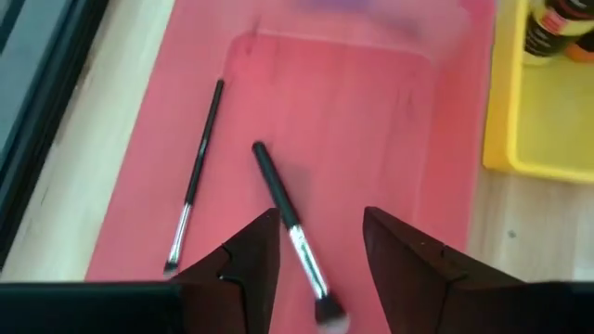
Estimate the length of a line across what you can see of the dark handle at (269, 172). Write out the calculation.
Actual size ~ 6.7 cm
Endpoints: (255, 142), (294, 225)
Size in the image = sqrt((294 - 255)**2 + (225 - 142)**2) = 92 px
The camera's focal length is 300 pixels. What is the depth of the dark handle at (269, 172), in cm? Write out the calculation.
Depth = focal length * actual size / size in the image = 300 * 6.7 / 92 = 21.8 cm
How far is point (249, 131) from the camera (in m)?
0.236
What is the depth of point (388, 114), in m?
0.226
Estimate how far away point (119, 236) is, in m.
0.222
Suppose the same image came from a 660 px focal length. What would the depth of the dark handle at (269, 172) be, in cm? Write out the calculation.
Depth = focal length * actual size / size in the image = 660 * 6.7 / 92 = 48.1 cm
